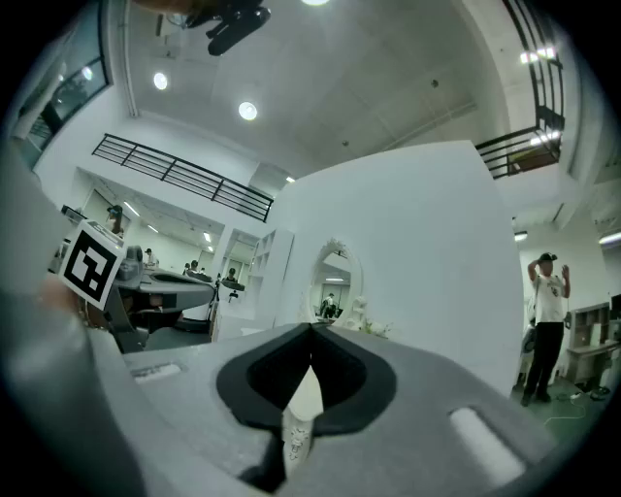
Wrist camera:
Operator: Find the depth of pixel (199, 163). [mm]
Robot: Pixel (199, 163) sits about 3320 millimetres away.
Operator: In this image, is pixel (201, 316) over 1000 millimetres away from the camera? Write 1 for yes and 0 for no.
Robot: 1
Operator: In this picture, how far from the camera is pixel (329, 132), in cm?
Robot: Estimated at 394.8 centimetres.
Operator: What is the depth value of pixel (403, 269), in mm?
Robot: Its depth is about 679 millimetres.
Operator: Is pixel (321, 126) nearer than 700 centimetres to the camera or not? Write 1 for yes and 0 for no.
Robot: 1
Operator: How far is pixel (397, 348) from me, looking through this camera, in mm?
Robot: The depth is 63 millimetres.
